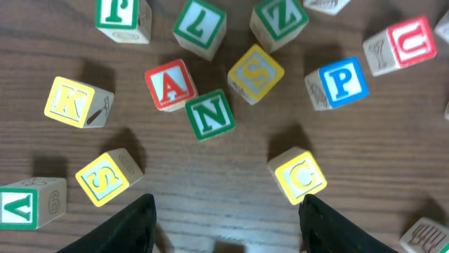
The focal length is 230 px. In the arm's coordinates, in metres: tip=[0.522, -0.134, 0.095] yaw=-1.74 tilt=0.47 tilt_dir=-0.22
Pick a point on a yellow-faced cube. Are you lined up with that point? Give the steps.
Yellow-faced cube: at (256, 73)
Spot straight below the gripper: (221, 167)
Error right in the image: about 0.023 m
Error up in the image: about 0.072 m
Image right, in the arm's axes = (cos(yaw), sin(yaw)) = (cos(-1.74), sin(-1.74)) = (-0.168, -0.986)
Image up, in the arm's axes = (-sin(yaw), cos(yaw)) = (0.986, -0.168)
Move = error right * image right + error up * image up = 0.023 * (-0.168, -0.986) + 0.072 * (0.986, -0.168) = (0.067, -0.035) m
Goal = tip + move = (0.522, -0.134) + (0.067, -0.035) = (0.589, -0.169) m
Length of the move = sqrt(0.067^2 + (-0.035)^2) = 0.076 m
Lined up (within 0.02 m)? 0.076 >= 0.02, so no
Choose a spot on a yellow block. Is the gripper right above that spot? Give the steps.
Yellow block: at (299, 176)
Spot straight below the gripper: (221, 167)
Error right in the image: about 0.056 m
Error up in the image: about -0.001 m
Image right, in the arm's axes = (cos(yaw), sin(yaw)) = (cos(-1.74), sin(-1.74)) = (-0.168, -0.986)
Image up, in the arm's axes = (-sin(yaw), cos(yaw)) = (0.986, -0.168)
Move = error right * image right + error up * image up = 0.056 * (-0.168, -0.986) + (-0.001) * (0.986, -0.168) = (-0.010, -0.055) m
Goal = tip + move = (0.522, -0.134) + (-0.010, -0.055) = (0.512, -0.189) m
Length of the move = sqrt((-0.010)^2 + (-0.055)^2) = 0.056 m
Lined up (within 0.02 m)? 0.056 >= 0.02, so no
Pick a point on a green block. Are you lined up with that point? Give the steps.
Green block: at (208, 108)
Spot straight below the gripper: (221, 167)
Error right in the image: about -0.011 m
Error up in the image: about 0.047 m
Image right, in the arm's axes = (cos(yaw), sin(yaw)) = (cos(-1.74), sin(-1.74)) = (-0.168, -0.986)
Image up, in the arm's axes = (-sin(yaw), cos(yaw)) = (0.986, -0.168)
Move = error right * image right + error up * image up = -0.011 * (-0.168, -0.986) + 0.047 * (0.986, -0.168) = (0.048, 0.003) m
Goal = tip + move = (0.522, -0.134) + (0.048, 0.003) = (0.570, -0.131) m
Length of the move = sqrt(0.048^2 + 0.003^2) = 0.048 m
Lined up (within 0.02 m)? 0.048 >= 0.02, so no
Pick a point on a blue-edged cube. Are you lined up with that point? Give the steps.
Blue-edged cube: at (335, 83)
Spot straight below the gripper: (221, 167)
Error right in the image: about 0.081 m
Error up in the image: about 0.067 m
Image right, in the arm's axes = (cos(yaw), sin(yaw)) = (cos(-1.74), sin(-1.74)) = (-0.168, -0.986)
Image up, in the arm's axes = (-sin(yaw), cos(yaw)) = (0.986, -0.168)
Move = error right * image right + error up * image up = 0.081 * (-0.168, -0.986) + 0.067 * (0.986, -0.168) = (0.052, -0.091) m
Goal = tip + move = (0.522, -0.134) + (0.052, -0.091) = (0.574, -0.225) m
Length of the move = sqrt(0.052^2 + (-0.091)^2) = 0.105 m
Lined up (within 0.02 m)? 0.105 >= 0.02, so no
